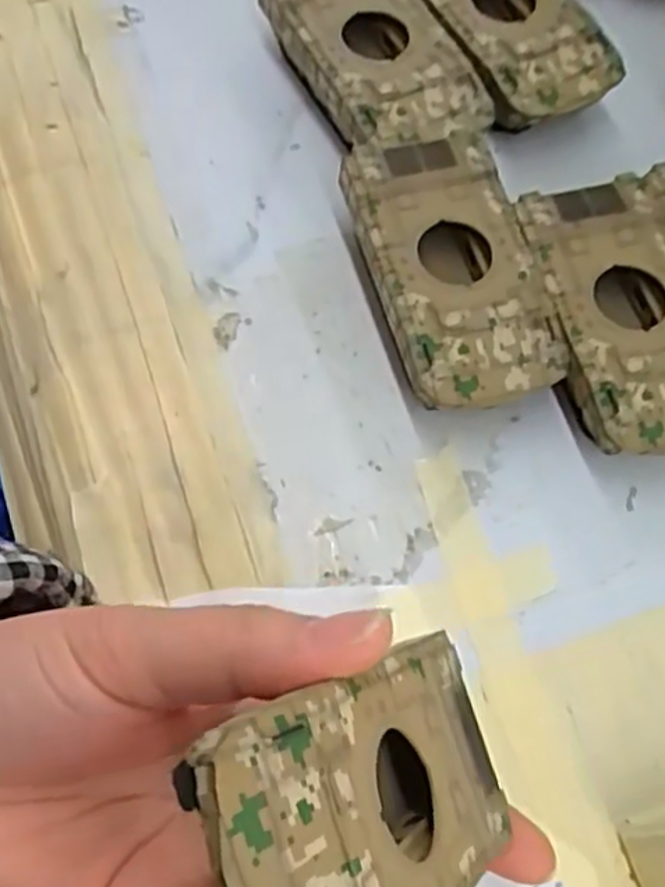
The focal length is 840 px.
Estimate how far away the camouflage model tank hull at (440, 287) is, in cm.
28.1
